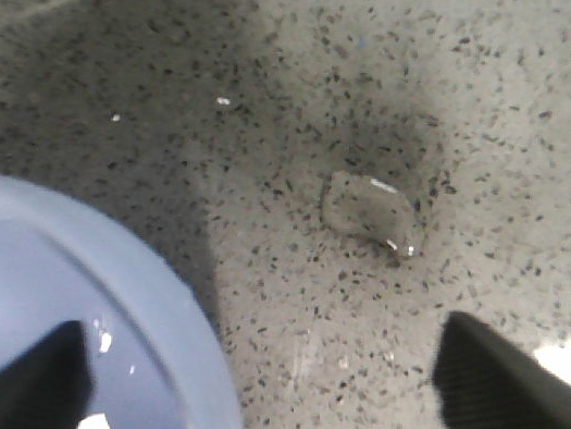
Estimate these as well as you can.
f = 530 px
closest to cam between the surface at (522, 191) and the surface at (486, 393)?
Options: the surface at (486, 393) | the surface at (522, 191)
the surface at (486, 393)
What distance is the surface at (9, 158) from the camera at?
Options: 26.3 cm | 39.5 cm | 17.5 cm
17.5 cm
Could you estimate how far the surface at (474, 426) is from the camera?
Options: 6.9 cm | 14.8 cm | 10.1 cm | 21.7 cm
10.1 cm
Is the surface at (13, 136) farther from the camera than the surface at (108, 224), or is it the other way around?
Options: the surface at (13, 136) | the surface at (108, 224)
the surface at (13, 136)
How far is the surface at (467, 45) from where the picture was taken?
Options: 14.8 cm | 30.8 cm
14.8 cm
Estimate, in the real 3D scene, the distance from the surface at (474, 426) to the surface at (467, 45).
Options: 19.7 cm | 9.9 cm
9.9 cm
how far is the surface at (108, 224) from the surface at (9, 158) in real life
Options: 4.1 cm | 14.5 cm | 9.5 cm | 6.3 cm
6.3 cm
